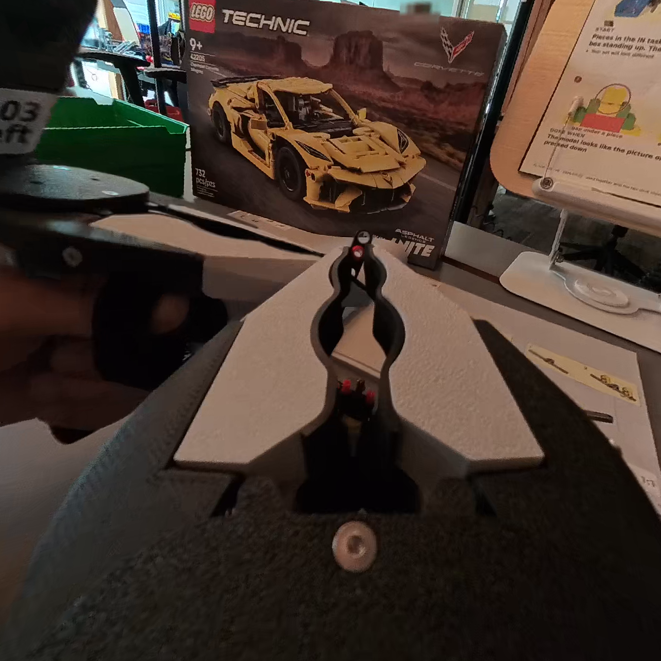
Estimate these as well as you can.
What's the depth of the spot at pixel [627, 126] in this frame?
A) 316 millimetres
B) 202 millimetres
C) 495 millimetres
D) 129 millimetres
A
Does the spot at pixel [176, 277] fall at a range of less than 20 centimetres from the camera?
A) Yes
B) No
A
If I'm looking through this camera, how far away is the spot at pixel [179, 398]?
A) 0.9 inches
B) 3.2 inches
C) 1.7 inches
B
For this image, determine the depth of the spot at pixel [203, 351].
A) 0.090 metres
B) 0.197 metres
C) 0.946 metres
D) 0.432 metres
A
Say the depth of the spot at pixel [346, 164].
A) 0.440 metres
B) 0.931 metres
A
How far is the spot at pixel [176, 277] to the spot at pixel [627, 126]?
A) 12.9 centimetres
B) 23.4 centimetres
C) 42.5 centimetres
C
